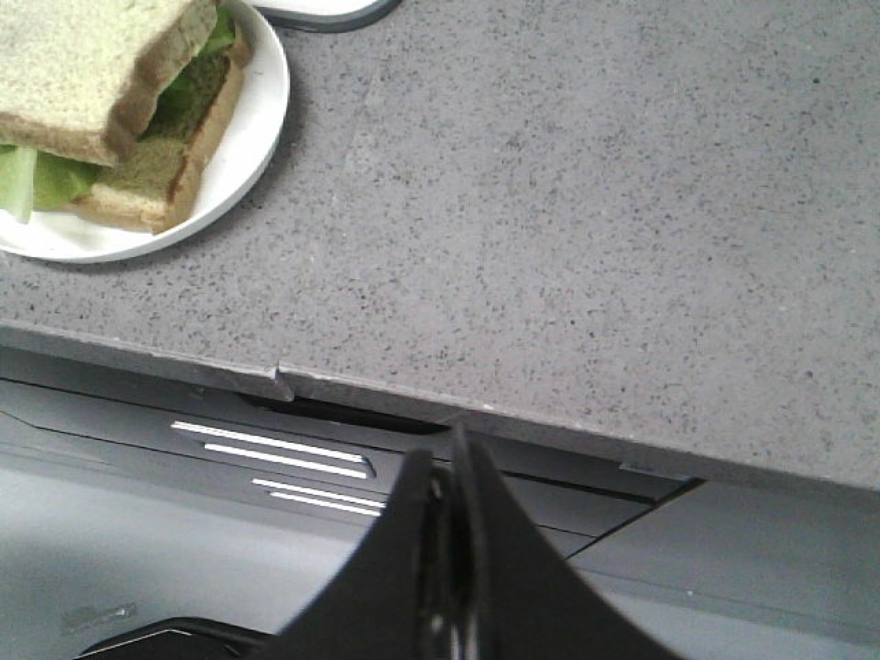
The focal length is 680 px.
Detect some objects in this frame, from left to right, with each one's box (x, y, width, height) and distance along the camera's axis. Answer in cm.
white plate: [0, 0, 290, 263], 34.4 cm
sandwich: [0, 0, 250, 234], 27.4 cm

